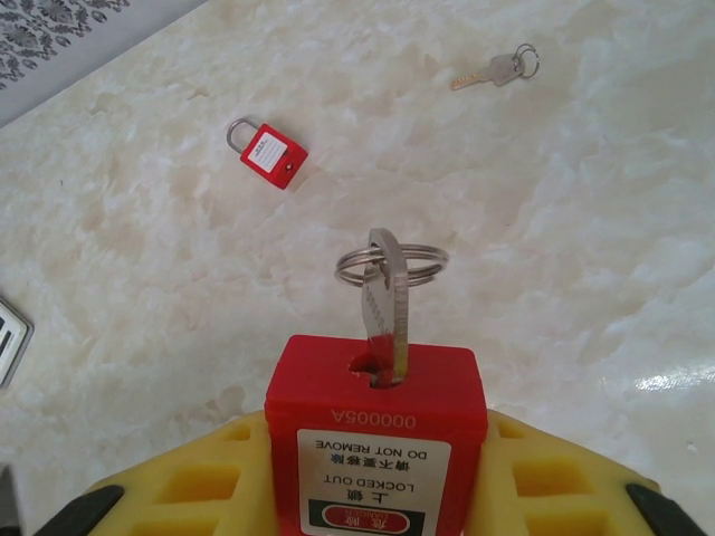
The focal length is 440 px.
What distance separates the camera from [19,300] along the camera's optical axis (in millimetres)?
502

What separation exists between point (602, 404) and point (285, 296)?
0.232 metres

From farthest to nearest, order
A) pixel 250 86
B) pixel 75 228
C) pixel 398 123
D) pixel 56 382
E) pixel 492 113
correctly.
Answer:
pixel 75 228 → pixel 56 382 → pixel 250 86 → pixel 398 123 → pixel 492 113

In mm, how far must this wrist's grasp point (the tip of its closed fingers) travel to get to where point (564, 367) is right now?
211

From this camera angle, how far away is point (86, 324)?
44.6 cm

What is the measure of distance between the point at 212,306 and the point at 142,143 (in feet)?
0.709

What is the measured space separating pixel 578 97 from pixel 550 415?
0.208 metres

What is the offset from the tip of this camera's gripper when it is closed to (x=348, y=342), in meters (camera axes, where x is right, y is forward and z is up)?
(-0.003, 0.001, 0.020)

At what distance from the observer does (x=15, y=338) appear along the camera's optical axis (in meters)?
0.469

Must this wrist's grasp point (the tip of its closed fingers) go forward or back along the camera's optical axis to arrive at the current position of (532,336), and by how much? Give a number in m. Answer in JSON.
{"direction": "forward", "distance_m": 0.181}

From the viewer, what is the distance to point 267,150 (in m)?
0.367

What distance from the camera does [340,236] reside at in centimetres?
34.5

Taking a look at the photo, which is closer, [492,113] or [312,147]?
[492,113]

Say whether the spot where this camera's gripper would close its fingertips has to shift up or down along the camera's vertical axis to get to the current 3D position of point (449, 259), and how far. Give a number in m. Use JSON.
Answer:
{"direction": "up", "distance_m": 0.044}

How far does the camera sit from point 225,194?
40.4cm

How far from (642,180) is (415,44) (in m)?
0.202

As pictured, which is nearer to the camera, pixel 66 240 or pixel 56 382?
pixel 56 382

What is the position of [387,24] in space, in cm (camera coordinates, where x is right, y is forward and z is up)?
(2.5, 37.0, 21.1)

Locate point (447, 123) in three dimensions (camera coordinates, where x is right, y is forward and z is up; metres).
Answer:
(0.067, 0.328, 0.112)

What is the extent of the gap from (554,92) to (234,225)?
27.5 cm

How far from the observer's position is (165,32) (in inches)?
19.37

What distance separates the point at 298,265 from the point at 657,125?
0.263m

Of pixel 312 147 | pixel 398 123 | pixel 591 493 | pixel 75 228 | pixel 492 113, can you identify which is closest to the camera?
pixel 591 493

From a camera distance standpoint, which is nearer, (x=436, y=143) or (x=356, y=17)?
(x=436, y=143)

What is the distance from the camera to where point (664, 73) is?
0.898ft

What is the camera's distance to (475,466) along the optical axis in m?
0.070

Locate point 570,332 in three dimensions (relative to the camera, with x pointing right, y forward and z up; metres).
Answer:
(0.129, 0.266, -0.036)
